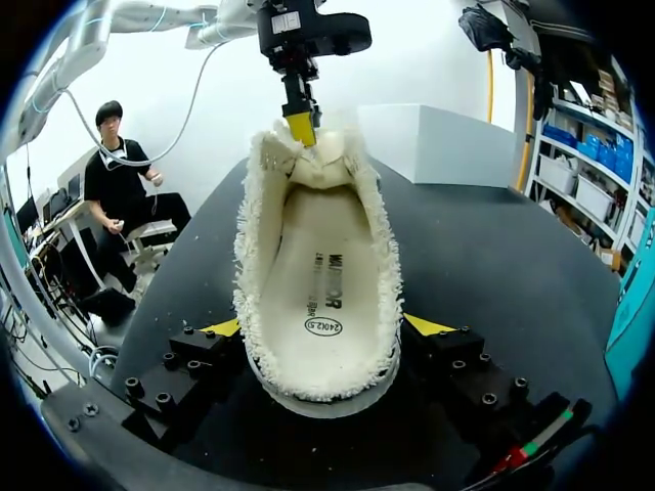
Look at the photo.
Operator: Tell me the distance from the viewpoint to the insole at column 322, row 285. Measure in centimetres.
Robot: 11.5 cm
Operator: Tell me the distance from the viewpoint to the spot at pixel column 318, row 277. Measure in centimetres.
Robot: 11.9 cm
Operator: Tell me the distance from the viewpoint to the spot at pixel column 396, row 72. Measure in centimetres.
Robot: 110.7 cm
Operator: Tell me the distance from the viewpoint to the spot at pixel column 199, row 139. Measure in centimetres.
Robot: 125.6 cm
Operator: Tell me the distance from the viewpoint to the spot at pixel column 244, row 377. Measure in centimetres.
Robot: 9.5 cm
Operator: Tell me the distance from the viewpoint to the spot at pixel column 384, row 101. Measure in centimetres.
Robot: 124.4 cm
